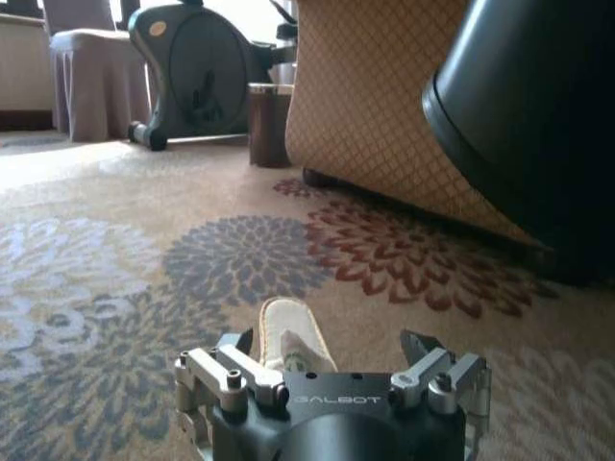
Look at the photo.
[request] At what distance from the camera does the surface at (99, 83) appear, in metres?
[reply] That's 1.652 m.
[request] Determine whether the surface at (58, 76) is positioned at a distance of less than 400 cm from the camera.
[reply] Yes
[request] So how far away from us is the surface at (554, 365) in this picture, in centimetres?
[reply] Somewhere near 41.8 cm.
